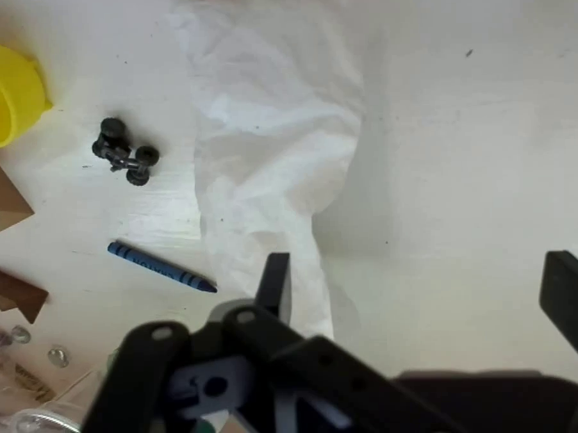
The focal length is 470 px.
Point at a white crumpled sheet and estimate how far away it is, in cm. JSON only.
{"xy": [277, 125], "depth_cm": 22.0}
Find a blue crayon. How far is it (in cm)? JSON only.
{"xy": [161, 267], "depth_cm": 33.9}
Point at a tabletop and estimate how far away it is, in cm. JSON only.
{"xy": [494, 164], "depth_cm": 22.6}
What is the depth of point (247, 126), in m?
0.224
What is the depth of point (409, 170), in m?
0.243
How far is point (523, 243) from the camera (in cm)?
24.3
